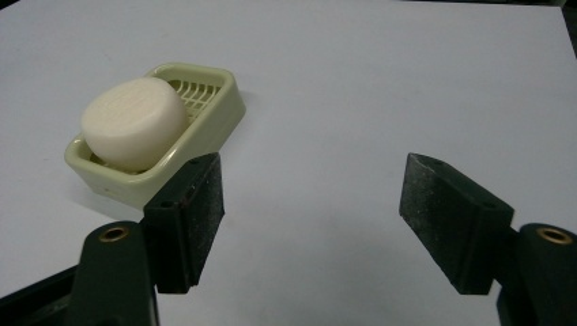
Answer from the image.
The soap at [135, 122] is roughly 6.4 cm across.
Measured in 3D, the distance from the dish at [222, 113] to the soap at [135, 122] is 6.2 cm.
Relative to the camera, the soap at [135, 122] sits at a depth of 18.2 cm.
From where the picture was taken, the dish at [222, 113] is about 22.3 cm away.
